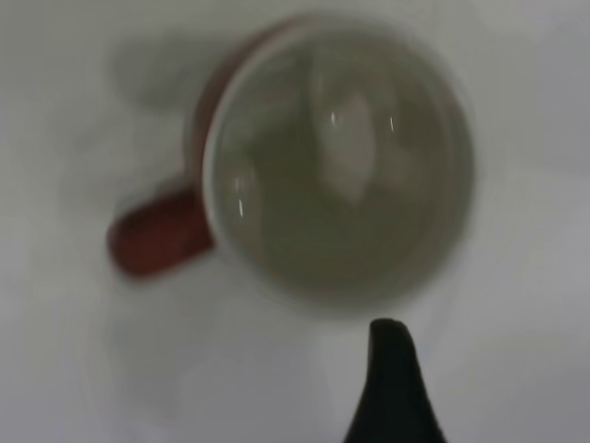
**Is the spot at pixel (24, 113) more distant from the camera than 40 cm? Write 1 for yes and 0 for no.**
0

**Need depth of the spot at pixel (437, 181) from the camera.**
~26.4 cm.

**What depth would a depth sensor at the camera report for the spot at pixel (554, 364)?**
~28.8 cm.

